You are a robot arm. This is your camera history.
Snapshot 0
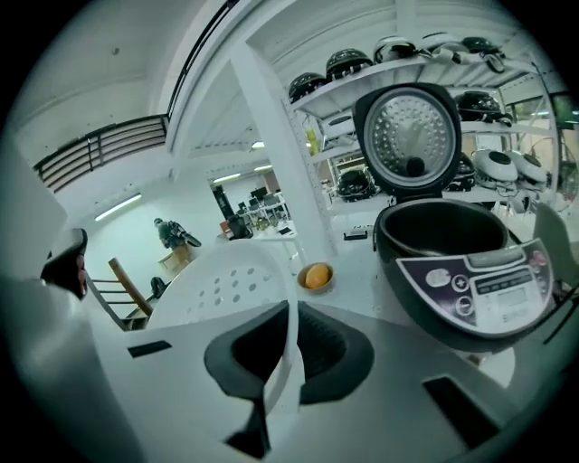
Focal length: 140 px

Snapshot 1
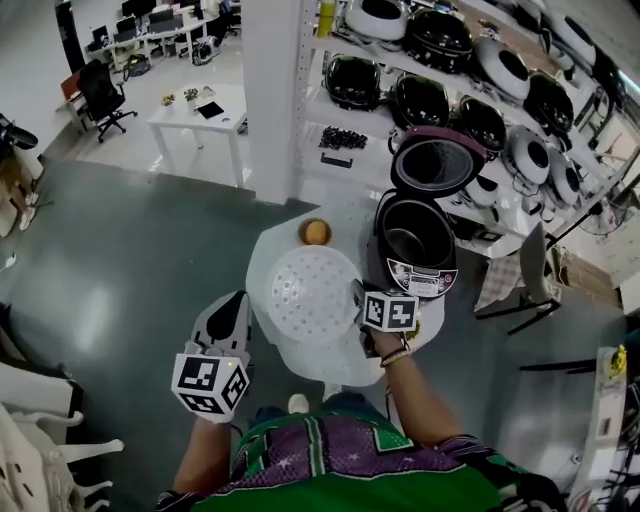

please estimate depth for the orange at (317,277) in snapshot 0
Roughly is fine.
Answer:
40 cm.
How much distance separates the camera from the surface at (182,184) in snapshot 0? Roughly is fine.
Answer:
317 cm.
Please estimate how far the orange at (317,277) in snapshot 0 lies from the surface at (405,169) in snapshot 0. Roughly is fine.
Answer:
38 cm.
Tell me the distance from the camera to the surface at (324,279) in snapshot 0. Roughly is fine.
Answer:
39 cm.
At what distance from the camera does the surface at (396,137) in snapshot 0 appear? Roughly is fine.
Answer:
23 cm.
